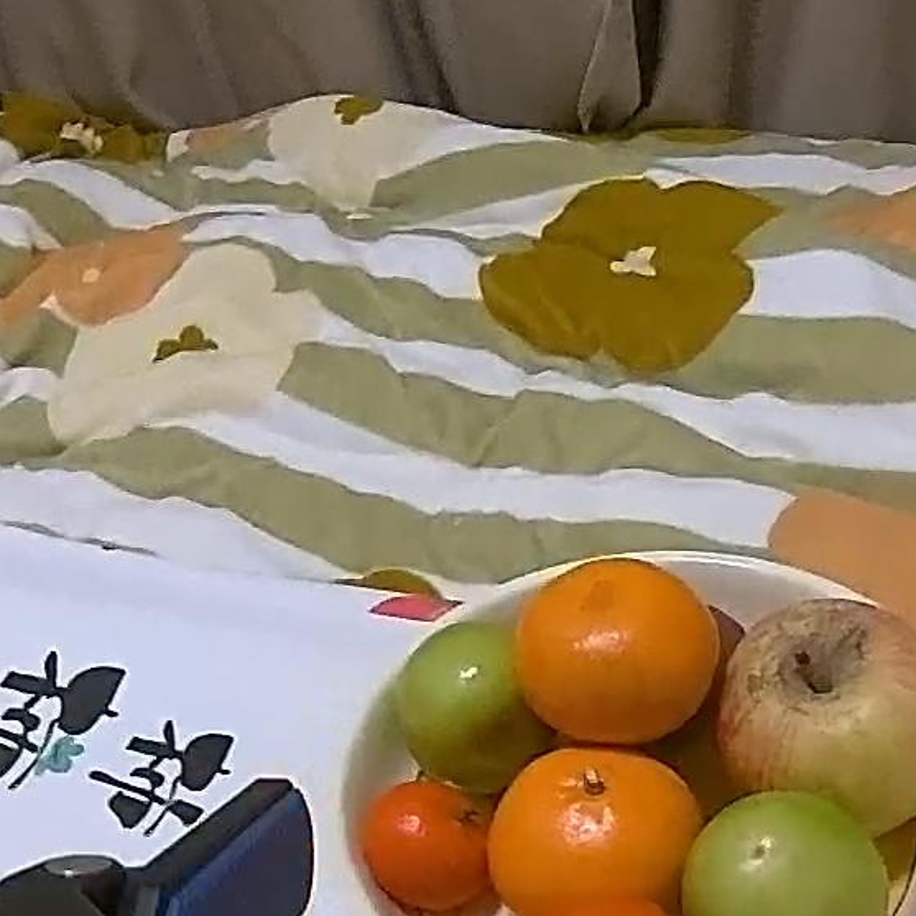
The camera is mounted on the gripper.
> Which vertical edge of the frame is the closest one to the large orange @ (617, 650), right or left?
Right
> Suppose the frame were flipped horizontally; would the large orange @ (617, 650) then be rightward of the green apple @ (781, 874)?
Yes
